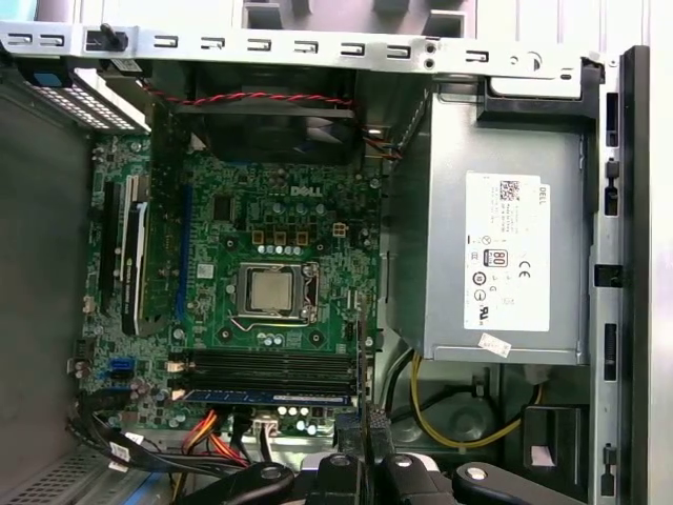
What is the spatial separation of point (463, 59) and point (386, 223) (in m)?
0.169

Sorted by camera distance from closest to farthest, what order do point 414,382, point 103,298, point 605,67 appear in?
point 605,67, point 414,382, point 103,298

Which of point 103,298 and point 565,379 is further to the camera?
point 103,298

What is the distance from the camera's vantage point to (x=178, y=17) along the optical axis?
36.2cm

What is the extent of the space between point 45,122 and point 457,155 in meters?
0.286

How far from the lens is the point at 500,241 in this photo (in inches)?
8.11

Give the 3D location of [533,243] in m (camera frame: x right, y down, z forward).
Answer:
(0.099, -0.007, 0.206)

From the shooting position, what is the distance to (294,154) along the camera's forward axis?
28.6 cm

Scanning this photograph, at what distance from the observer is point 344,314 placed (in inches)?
13.49

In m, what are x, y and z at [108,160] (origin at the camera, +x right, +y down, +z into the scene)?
(-0.188, -0.081, 0.346)

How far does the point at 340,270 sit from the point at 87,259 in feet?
0.686

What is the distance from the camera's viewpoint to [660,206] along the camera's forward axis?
0.615ft

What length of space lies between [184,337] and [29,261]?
0.121 metres

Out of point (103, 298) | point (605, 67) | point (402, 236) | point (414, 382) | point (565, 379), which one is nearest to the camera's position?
point (605, 67)

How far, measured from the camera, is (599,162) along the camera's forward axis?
0.651 feet

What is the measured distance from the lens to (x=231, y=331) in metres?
0.340

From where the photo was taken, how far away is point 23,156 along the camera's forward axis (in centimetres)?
27.7

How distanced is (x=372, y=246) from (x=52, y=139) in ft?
0.836

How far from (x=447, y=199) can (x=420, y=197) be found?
2.3 cm

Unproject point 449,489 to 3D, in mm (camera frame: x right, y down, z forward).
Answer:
(28, 56, 99)

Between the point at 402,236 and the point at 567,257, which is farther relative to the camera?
the point at 402,236

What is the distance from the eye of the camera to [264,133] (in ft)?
0.795
